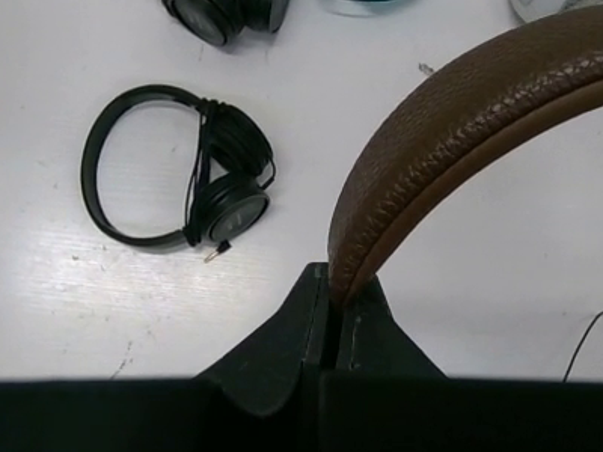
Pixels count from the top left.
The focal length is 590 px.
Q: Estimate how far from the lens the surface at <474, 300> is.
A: 22.9in or so.
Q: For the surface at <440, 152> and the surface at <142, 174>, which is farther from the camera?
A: The surface at <142, 174> is further away.
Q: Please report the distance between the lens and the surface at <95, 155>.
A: 21.9in.
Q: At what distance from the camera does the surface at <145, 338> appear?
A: About 21.5in from the camera.
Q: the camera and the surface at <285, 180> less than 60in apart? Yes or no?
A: yes
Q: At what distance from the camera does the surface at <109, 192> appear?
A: The surface at <109, 192> sits about 22.2in away.
